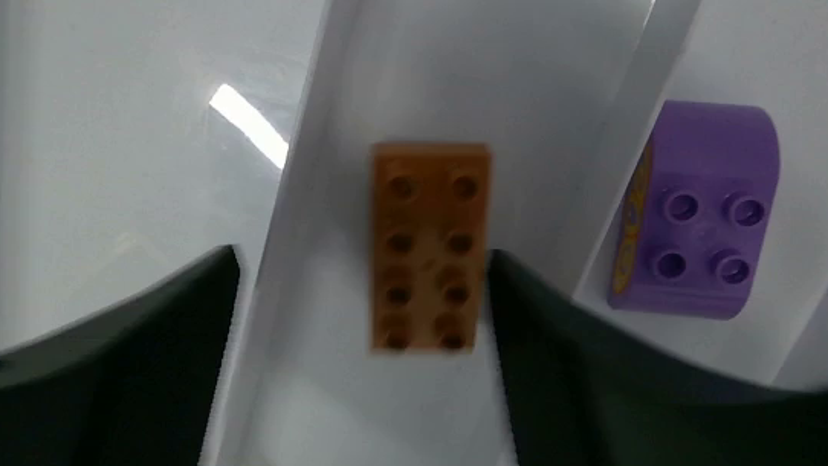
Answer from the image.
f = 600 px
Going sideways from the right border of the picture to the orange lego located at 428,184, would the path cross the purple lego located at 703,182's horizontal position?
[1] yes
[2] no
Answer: 1
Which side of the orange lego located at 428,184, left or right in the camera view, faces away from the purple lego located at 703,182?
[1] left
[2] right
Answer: 1
